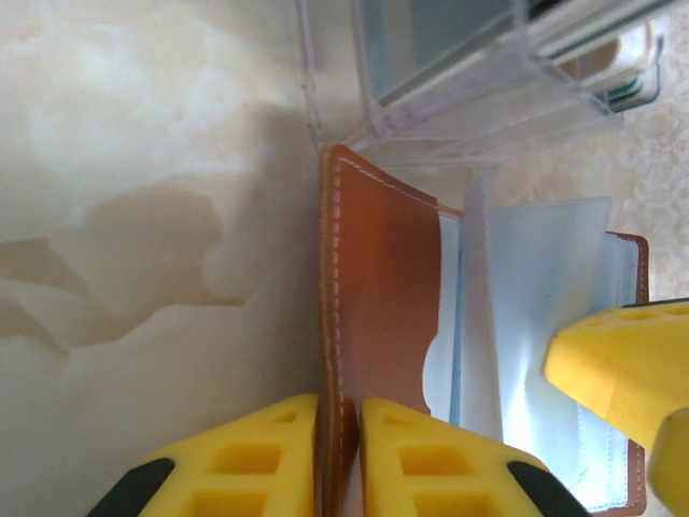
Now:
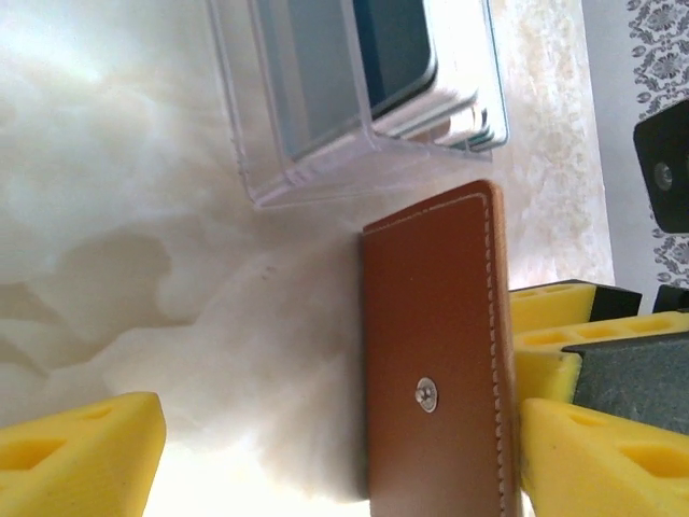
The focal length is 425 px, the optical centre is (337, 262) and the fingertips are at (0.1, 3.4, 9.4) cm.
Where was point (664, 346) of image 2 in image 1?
out of view
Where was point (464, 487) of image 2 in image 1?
out of view
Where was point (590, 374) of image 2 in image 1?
out of view
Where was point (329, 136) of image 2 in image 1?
[447, 57]
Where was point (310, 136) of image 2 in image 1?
[415, 63]
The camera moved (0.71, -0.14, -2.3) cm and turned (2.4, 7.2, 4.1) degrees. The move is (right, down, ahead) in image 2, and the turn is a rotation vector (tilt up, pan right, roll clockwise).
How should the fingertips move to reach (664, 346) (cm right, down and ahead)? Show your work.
Match in image 1: out of view, so can't triangulate
Depth by eye ≈ 8.7 cm
Right of the camera = (x − centre x) × depth / focal length = (664 − 337) × 8.7 / 425 = 6.7 cm
Down from the camera = (y − centre y) × depth / focal length = (346 − 262) × 8.7 / 425 = 1.7 cm
Offset = (right, down, depth) − fingertips = (6.7, 1.7, 8.7) − (0.1, 3.4, 9.4) = (6.6, -1.7, -0.7) cm
Between the fingers? no
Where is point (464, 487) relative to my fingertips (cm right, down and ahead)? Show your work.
Match in image 1: out of view, so can't triangulate
Depth by eye ≈ 10.6 cm
Right of the camera = (x − centre x) × depth / focal length = (464 − 337) × 10.6 / 425 = 3.2 cm
Down from the camera = (y − centre y) × depth / focal length = (487 − 262) × 10.6 / 425 = 5.6 cm
Offset = (right, down, depth) − fingertips = (3.2, 5.6, 10.6) − (0.1, 3.4, 9.4) = (3.1, 2.2, 1.2) cm
Between the fingers? no
